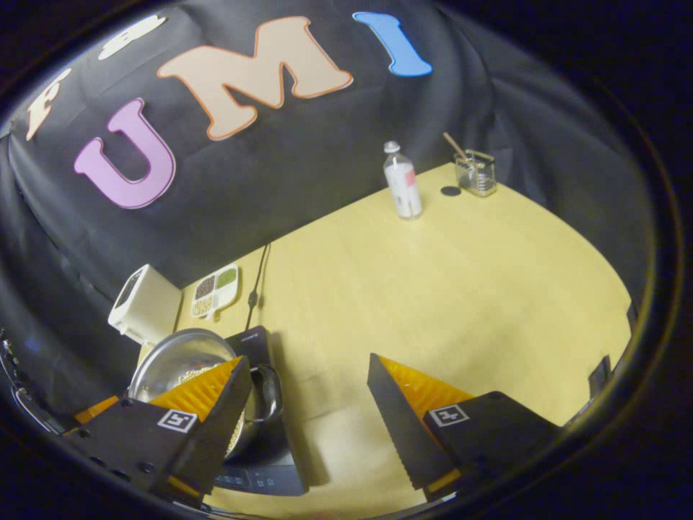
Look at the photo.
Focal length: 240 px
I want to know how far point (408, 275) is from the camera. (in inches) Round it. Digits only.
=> 16
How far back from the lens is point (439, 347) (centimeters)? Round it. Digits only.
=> 30
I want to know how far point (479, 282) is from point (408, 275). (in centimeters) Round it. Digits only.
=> 13
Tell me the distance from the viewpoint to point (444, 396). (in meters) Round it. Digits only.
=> 0.09
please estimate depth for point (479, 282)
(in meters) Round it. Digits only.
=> 0.35
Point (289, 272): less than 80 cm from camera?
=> Yes
